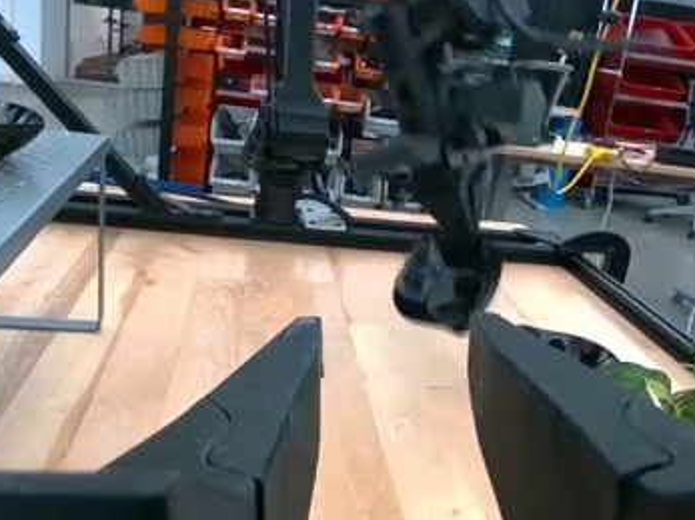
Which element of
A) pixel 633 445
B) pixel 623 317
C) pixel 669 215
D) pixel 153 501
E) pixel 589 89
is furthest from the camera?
pixel 669 215

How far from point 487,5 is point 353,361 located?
284 mm

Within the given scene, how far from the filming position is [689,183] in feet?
8.09

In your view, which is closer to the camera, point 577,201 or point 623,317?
point 623,317

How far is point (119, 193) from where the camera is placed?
0.77 metres

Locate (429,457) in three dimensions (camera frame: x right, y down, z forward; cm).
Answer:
(5.1, 12.4, 41.7)

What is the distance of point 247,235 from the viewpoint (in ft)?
2.50

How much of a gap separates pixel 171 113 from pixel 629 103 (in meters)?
2.43

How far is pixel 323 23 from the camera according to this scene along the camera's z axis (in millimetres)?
2201

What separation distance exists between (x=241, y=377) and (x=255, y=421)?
0.042 ft

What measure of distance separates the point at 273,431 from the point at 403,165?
0.40 m

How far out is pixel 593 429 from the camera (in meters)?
0.07

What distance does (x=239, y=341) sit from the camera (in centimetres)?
52.9

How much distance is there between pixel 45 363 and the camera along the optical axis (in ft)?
1.50

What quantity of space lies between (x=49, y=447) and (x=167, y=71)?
2.47m

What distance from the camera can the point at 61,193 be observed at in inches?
12.87

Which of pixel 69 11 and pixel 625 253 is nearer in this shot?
pixel 625 253

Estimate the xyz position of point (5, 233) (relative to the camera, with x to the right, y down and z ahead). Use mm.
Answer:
(-135, -11, 251)

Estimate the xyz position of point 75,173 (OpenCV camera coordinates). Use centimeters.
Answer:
(-15.2, -4.9, 35.5)

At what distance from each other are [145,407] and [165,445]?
0.39 metres

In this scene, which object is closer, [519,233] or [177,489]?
[177,489]

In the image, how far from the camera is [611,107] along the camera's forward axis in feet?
11.23

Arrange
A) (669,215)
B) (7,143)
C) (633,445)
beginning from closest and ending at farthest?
(633,445) → (7,143) → (669,215)
